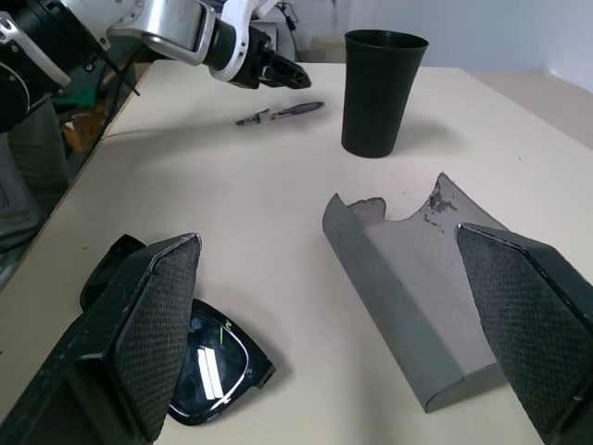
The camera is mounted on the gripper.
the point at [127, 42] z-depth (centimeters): 33.5
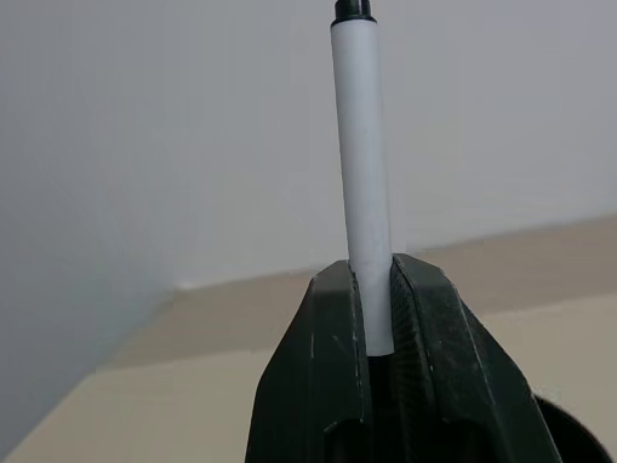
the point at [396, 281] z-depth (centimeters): 8.3
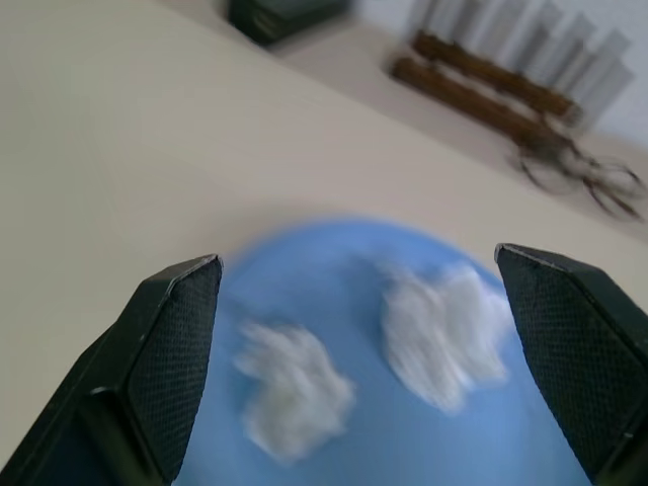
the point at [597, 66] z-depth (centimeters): 46.2
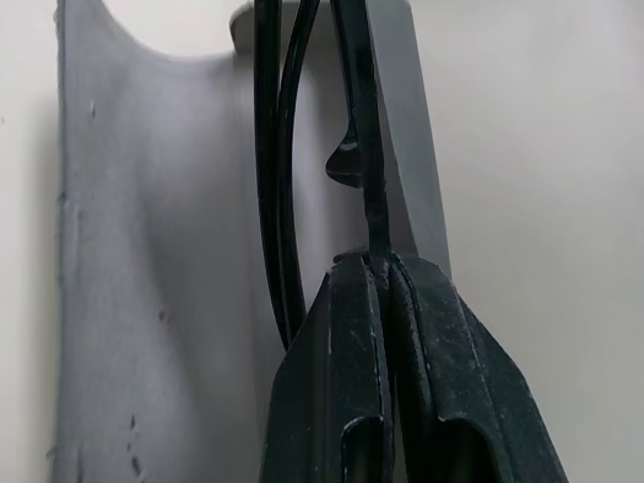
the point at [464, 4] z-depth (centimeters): 16.5
